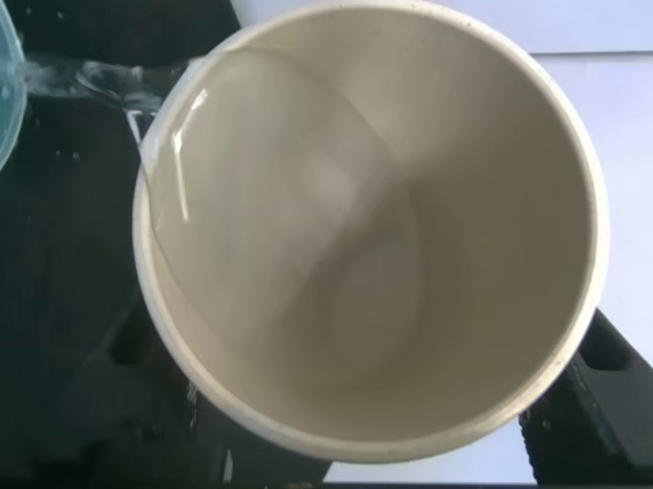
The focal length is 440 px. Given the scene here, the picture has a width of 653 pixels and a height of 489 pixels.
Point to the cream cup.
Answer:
[433, 272]

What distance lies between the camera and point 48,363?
0.694ft

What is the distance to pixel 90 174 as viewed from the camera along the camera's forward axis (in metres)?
0.215

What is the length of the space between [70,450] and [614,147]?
26.8 centimetres

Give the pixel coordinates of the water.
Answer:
(181,150)

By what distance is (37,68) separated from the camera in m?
0.189

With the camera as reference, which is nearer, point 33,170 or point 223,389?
point 223,389

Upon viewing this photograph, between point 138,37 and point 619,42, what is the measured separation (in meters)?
0.228

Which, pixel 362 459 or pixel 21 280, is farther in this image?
pixel 21 280

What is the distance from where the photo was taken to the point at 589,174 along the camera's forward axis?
0.073 metres

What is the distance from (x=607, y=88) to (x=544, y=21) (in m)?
0.046

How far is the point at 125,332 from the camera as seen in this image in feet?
0.265

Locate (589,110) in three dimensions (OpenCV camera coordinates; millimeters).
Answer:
(135, -69, 227)

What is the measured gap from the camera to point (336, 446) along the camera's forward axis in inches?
2.40

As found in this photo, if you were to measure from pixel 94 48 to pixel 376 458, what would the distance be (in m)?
0.219

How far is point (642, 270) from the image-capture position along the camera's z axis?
0.264 meters

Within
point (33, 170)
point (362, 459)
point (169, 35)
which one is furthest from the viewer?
point (169, 35)

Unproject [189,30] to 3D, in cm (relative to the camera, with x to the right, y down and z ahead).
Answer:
(-7.0, -11.0, 22.5)

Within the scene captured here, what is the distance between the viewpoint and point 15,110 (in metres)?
0.098
